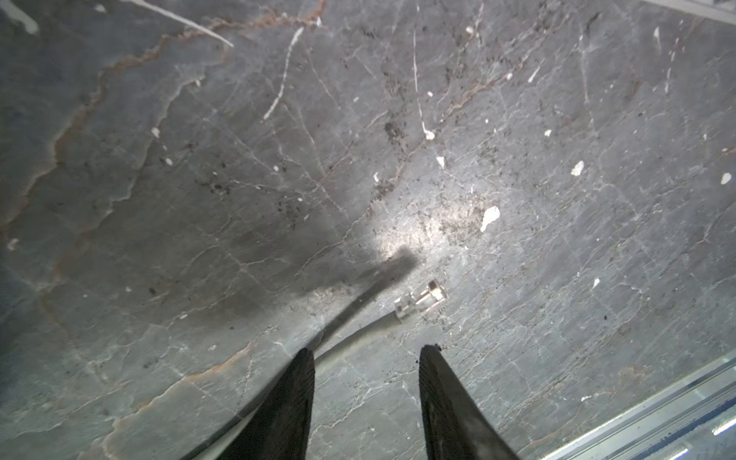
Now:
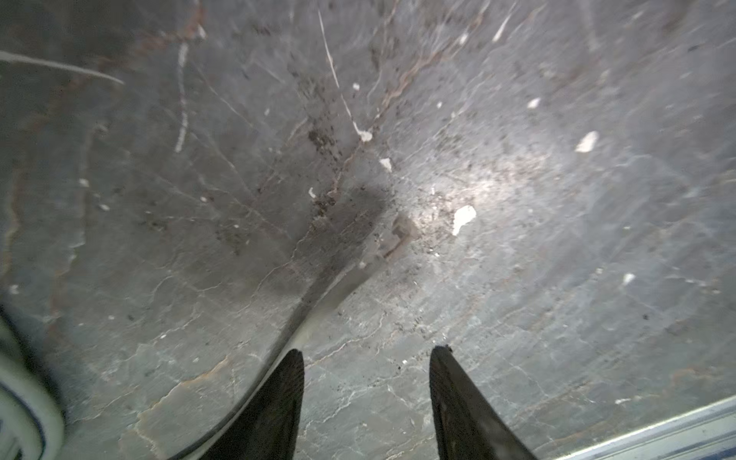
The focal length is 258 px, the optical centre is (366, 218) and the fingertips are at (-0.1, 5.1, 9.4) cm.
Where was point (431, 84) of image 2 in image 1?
[484, 104]
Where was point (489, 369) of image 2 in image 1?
[491, 365]
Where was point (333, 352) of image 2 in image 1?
[360, 342]
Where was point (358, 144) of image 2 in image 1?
[422, 140]
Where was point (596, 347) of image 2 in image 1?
[571, 344]
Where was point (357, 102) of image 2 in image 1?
[428, 106]
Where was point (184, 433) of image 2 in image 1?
[167, 448]
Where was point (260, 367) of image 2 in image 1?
[282, 359]
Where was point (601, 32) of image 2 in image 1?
[590, 92]
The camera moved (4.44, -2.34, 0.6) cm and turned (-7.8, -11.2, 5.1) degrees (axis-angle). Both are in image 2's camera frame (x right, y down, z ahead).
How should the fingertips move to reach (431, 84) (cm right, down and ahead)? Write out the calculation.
In image 1: (484, 104)
Lens distortion: small
Without the rotation = (484, 104) rotated by (7.8, 11.2, -5.1) degrees = (550, 26)
Parallax in x = 550 - 431 = 119 px
Pixels from centre = 550 - 366 = 184 px
Depth = (focal length · move right - pixels from centre · move ahead) / parallax = (258 · 4.44 - 184 · 0.6) / 119 = (1145.52 - 110.4) / 119 = 1035.12 / 119 = 8.7 cm
Right of the camera ≈ 2.2 cm
Down from the camera ≈ -4.2 cm
From the fingertips = (right, down, depth) - fingertips = (2.2, -4.2, 8.7) - (-0.1, 5.1, 9.4) = (2.3, -9.3, -0.7) cm
Is that point where the fingertips would close? no
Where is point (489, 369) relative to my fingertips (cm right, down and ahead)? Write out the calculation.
In image 1: (491, 365)
Lens distortion: small
Without the rotation = (491, 365) rotated by (7.8, 11.2, -5.1) degrees = (562, 322)
Parallax in x = 562 - 489 = 73 px
Pixels from centre = 562 - 366 = 196 px
Depth = (focal length · move right - pixels from centre · move ahead) / parallax = (258 · 4.44 - 196 · 0.6) / 73 = (1145.52 - 117.6) / 73 = 1027.92 / 73 = 14.1 cm
Right of the camera ≈ 6.7 cm
Down from the camera ≈ 7.8 cm
From the fingertips = (right, down, depth) - fingertips = (6.7, 7.8, 14.1) - (-0.1, 5.1, 9.4) = (6.8, 2.7, 4.7) cm
Is that point where the fingertips would close? no
